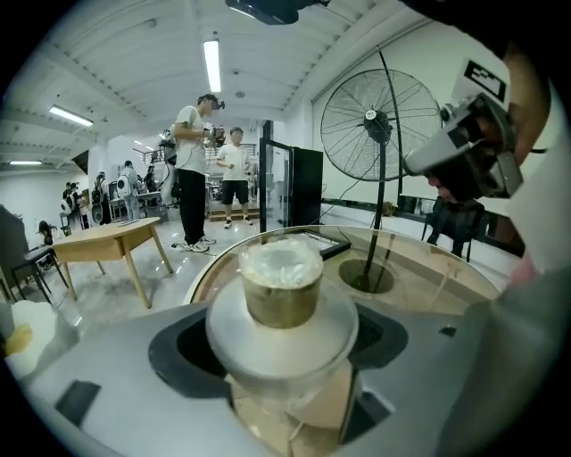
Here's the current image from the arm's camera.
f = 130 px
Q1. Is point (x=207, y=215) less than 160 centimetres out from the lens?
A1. No

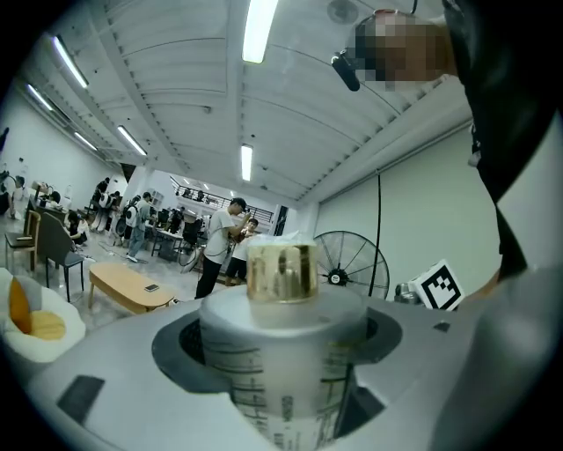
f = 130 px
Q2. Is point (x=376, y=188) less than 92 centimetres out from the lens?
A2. No

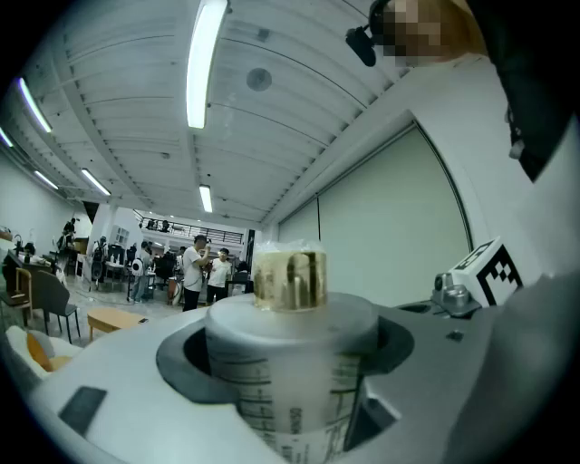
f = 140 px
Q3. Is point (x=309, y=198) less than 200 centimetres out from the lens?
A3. No

